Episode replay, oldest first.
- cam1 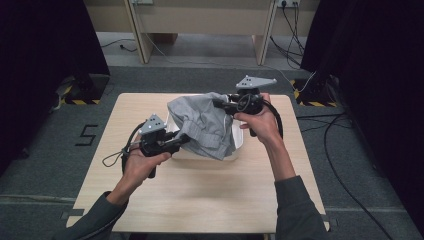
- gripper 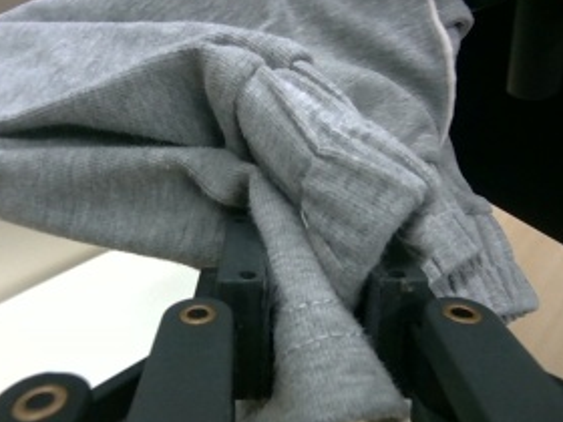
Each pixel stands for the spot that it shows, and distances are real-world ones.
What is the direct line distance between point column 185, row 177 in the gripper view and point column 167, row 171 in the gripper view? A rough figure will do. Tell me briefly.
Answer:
About 5mm.
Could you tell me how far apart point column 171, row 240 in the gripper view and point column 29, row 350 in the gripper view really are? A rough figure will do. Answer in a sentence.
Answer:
They're about 256mm apart.
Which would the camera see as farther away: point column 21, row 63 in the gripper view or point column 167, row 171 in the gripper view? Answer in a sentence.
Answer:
Point column 21, row 63 in the gripper view is the farther one.
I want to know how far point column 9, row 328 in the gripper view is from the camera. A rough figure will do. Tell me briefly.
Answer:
Maybe 308mm.
